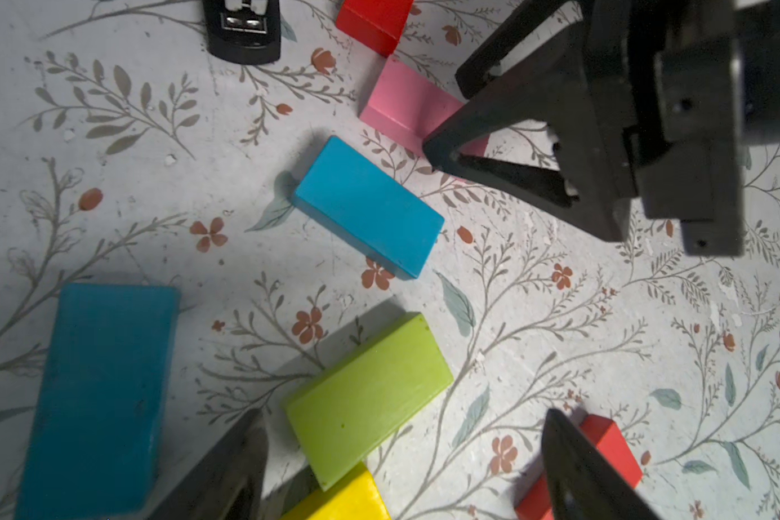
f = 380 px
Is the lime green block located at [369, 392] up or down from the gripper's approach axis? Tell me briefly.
It's down in the gripper's frame.
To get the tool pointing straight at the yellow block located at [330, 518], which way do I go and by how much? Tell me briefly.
Correction is 2.4 cm left and 5.4 cm down.
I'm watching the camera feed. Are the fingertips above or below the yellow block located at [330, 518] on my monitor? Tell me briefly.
The fingertips appear above the yellow block located at [330, 518] in the photo.
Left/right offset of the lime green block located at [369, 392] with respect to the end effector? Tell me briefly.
From here, 1.2 cm left.
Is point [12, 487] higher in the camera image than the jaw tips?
No.
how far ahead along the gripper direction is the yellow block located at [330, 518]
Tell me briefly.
Looks like 0.7 cm.
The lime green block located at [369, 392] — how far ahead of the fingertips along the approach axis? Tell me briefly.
About 3.5 cm along the axis.
